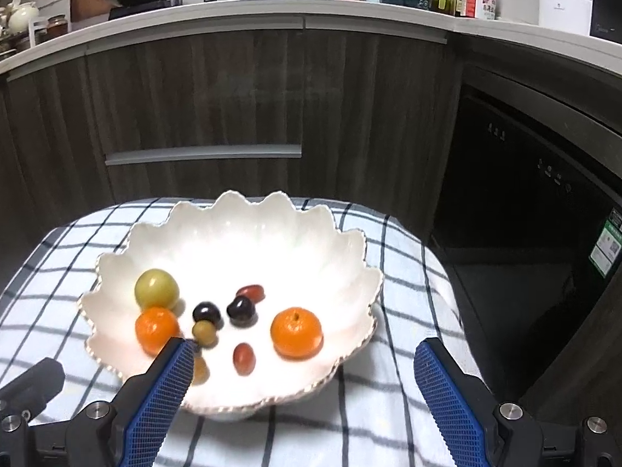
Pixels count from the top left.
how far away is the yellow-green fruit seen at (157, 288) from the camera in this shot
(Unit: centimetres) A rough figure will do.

30 cm

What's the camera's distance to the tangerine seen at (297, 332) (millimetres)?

281 mm

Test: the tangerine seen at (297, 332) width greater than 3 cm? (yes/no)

Yes

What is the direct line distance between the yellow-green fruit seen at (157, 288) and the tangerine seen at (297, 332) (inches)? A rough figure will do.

6 in

